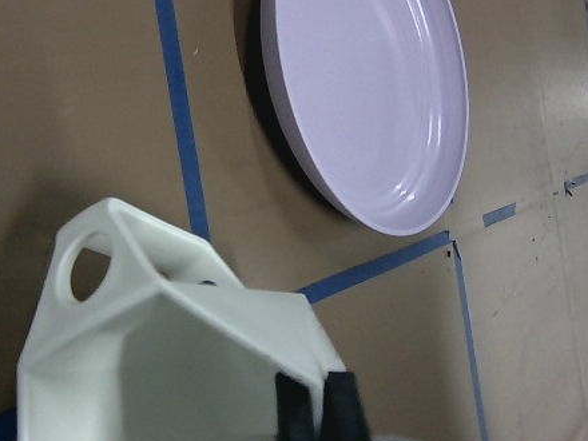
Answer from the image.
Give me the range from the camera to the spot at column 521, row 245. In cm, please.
55.3 cm
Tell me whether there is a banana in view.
No, there isn't.
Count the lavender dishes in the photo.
There is one lavender dish.
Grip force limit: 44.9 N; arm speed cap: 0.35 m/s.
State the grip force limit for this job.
44.9 N
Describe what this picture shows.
A white plastic container with a round hole in its side is at a dark gripper, near a round lavender dish on a brown surface marked with blue tape.
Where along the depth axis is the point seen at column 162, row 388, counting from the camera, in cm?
19.4 cm
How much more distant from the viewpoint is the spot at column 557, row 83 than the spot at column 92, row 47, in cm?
45.2 cm
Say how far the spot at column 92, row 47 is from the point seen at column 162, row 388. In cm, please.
12.5 cm
